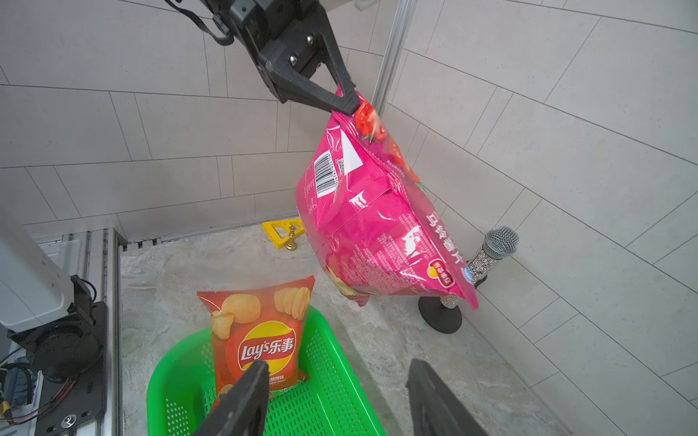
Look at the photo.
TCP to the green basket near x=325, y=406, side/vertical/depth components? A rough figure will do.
Left 24mm, then down 357mm, then forward 192mm
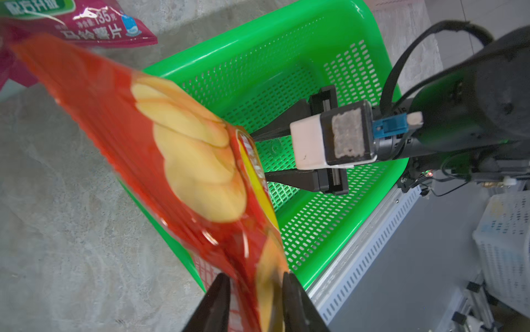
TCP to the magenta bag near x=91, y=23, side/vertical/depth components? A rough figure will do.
Left 140mm, then up 124mm, then forward 131mm
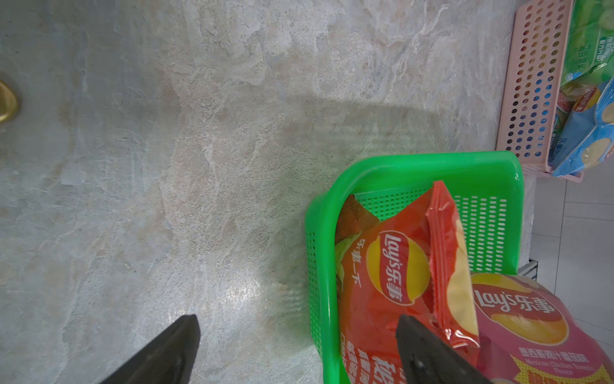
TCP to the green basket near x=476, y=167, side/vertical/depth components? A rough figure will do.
Right 217mm, then up 5mm, then forward 188mm
